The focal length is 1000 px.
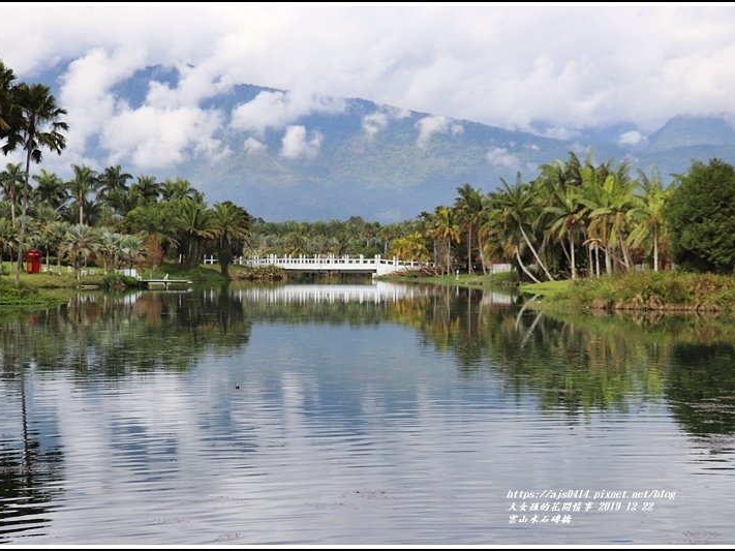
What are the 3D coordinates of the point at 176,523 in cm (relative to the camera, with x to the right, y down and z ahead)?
(-240, 311, 1258)

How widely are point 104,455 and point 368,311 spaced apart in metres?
42.8

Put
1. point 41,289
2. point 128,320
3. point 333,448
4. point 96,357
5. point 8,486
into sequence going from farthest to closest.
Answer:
point 41,289 → point 128,320 → point 96,357 → point 333,448 → point 8,486

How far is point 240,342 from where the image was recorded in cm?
3711

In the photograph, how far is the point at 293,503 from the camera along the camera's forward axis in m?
13.4

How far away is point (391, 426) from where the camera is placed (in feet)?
62.8

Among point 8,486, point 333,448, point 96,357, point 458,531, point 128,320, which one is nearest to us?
point 458,531

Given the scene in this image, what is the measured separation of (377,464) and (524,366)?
13923mm

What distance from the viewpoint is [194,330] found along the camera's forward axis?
140 feet

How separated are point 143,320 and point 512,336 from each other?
18215 millimetres

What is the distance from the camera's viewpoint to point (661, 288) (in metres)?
53.0

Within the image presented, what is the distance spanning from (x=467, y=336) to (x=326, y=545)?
28575 millimetres

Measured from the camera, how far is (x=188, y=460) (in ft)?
52.6

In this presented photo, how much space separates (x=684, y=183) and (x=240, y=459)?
147 ft

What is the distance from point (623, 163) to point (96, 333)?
51.8m

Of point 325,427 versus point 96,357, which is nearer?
point 325,427

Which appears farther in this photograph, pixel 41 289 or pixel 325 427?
pixel 41 289

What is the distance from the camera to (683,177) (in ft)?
187

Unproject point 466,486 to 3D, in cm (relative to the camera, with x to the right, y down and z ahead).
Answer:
(141, 299, 1428)

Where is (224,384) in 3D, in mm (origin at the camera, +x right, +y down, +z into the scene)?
(-3565, 2713, 25072)

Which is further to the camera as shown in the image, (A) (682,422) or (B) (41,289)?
(B) (41,289)

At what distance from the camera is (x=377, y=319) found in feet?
168

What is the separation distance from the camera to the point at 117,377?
84.9ft
